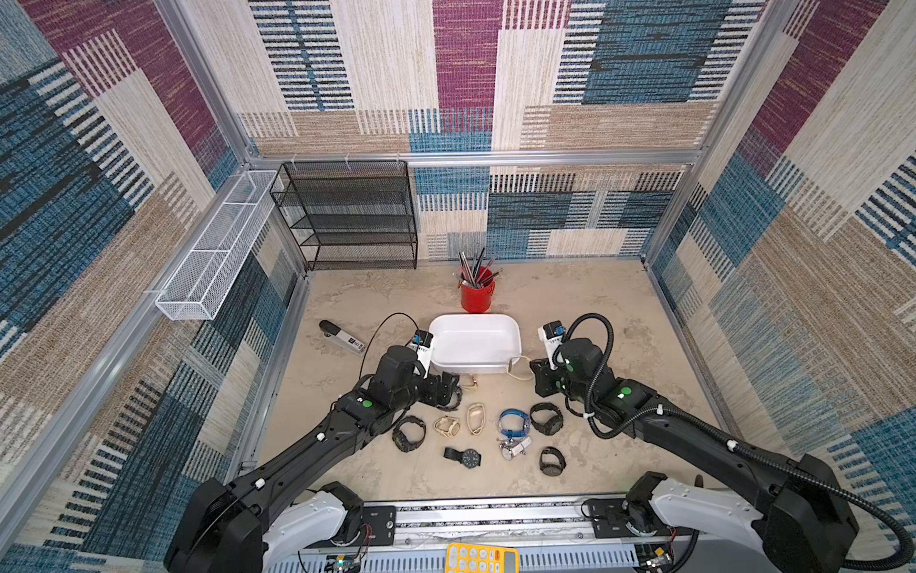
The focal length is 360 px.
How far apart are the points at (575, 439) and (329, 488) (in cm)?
55.3
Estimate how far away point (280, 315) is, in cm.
114.2
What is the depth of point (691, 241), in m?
1.047
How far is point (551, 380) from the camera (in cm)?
72.8
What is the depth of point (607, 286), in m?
1.163
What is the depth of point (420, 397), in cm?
71.9
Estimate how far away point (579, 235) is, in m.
1.203
